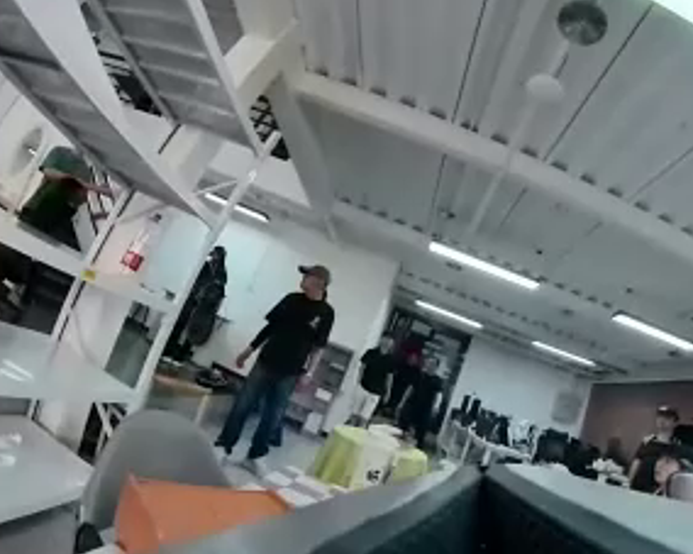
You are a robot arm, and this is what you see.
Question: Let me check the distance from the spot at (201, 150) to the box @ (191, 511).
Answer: about 205.9 centimeters

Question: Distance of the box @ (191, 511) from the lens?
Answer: about 45.6 centimeters

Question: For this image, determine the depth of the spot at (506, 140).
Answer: about 240.8 centimeters

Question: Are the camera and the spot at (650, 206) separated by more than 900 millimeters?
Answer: yep

